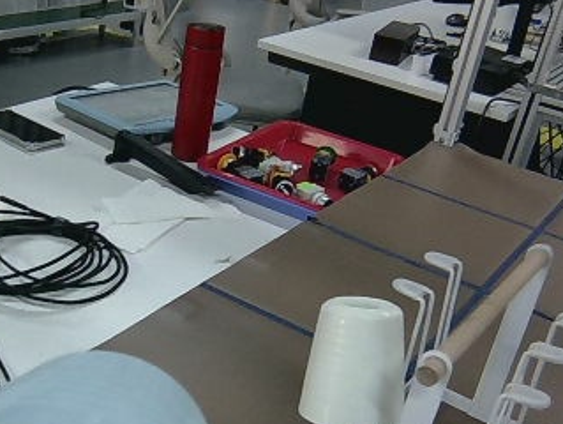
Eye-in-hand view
how far away is the point at (189, 322) from the camera in this shot
Answer in a sentence. By my estimate, the point at (189, 322) is 0.817 m from the camera.
how far away is the point at (112, 423) from the camera in this shot
Answer in a sentence. By my estimate, the point at (112, 423) is 0.143 m from the camera.
how far away is the point at (142, 368) from the camera in this shot
Answer in a sentence. By my estimate, the point at (142, 368) is 0.191 m from the camera.
